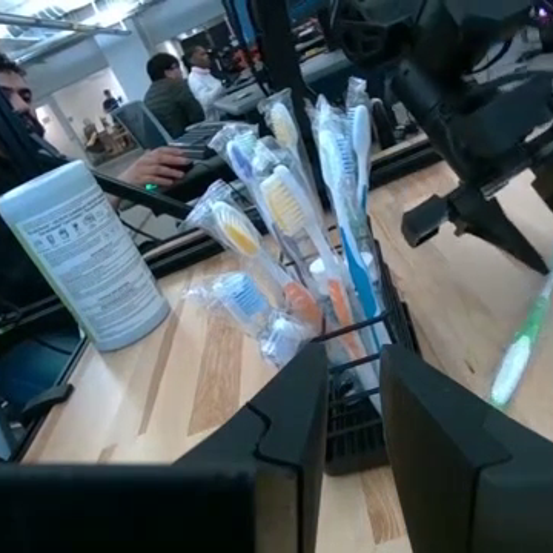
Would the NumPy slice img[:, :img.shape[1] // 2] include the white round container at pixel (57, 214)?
yes
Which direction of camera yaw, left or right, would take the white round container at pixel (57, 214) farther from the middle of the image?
right
